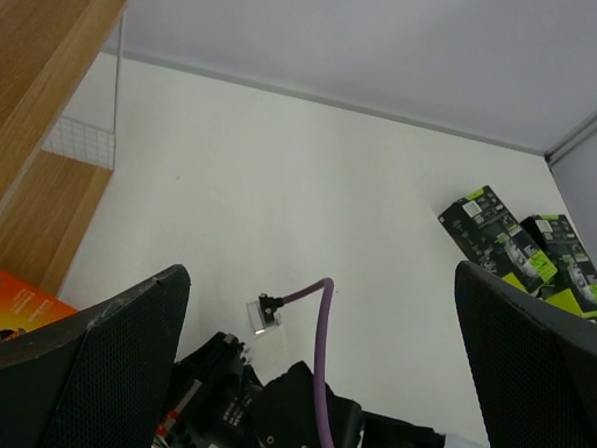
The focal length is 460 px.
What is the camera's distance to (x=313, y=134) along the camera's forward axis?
2.455 feet

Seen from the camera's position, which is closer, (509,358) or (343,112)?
(509,358)

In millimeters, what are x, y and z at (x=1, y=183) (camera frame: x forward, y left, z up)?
(270, 171, 24)

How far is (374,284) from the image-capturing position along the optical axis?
0.637 m

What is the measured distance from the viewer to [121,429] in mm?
103

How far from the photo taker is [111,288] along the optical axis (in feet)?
1.669

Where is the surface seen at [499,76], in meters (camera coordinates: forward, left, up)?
(0.818, -0.373, 0.274)

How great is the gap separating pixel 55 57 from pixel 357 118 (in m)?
0.566

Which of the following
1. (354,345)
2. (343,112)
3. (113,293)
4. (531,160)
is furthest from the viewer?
(531,160)

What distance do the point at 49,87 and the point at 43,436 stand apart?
295 mm

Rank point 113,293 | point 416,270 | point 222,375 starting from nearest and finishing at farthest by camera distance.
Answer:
point 222,375, point 113,293, point 416,270

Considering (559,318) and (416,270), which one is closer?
(559,318)

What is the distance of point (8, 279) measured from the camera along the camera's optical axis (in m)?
0.444

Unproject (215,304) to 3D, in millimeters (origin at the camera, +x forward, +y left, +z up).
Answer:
(542, 96, -94)

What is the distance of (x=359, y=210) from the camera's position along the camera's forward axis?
0.699m

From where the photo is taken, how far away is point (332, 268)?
2.053 ft

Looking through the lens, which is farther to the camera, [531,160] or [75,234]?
[531,160]

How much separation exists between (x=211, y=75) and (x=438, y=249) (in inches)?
18.47

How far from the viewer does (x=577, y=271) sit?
72.6 centimetres

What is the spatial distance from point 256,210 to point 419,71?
408 millimetres

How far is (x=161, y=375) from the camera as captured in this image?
12.7cm

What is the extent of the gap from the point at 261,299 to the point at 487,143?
28.27 inches

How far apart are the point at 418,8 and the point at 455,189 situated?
0.312m
